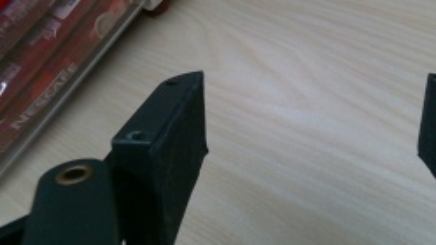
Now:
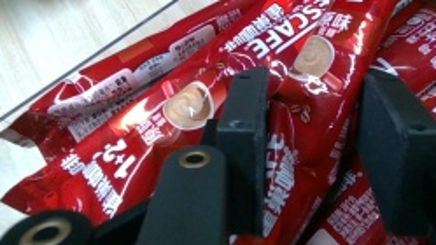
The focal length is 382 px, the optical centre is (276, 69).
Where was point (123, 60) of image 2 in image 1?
out of view
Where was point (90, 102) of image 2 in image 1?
out of view
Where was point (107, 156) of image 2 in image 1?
out of view
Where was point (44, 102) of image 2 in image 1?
out of view
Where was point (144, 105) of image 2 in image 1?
out of view
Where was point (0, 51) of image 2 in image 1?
out of view
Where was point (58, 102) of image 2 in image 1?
out of view
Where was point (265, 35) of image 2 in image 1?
out of view
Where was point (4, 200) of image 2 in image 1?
out of view
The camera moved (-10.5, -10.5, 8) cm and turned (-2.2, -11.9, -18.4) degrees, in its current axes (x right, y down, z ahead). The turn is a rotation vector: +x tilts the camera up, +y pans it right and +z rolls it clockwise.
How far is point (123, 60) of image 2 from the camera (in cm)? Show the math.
Match in image 1: out of view, so can't triangulate
Depth ≈ 11.6 cm
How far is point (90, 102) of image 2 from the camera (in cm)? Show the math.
Match in image 1: out of view, so can't triangulate
Depth ≈ 11.1 cm
